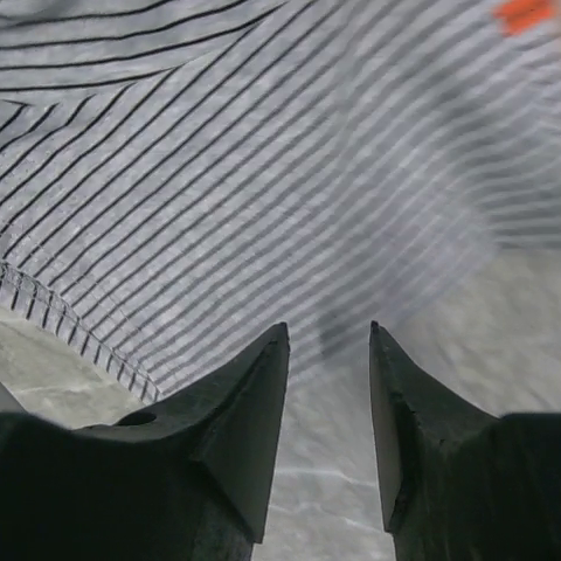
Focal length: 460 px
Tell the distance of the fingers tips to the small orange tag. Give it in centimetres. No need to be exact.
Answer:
Approx. 12cm
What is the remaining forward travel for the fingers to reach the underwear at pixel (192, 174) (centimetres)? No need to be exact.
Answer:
Approx. 6cm
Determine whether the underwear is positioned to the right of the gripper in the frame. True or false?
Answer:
False
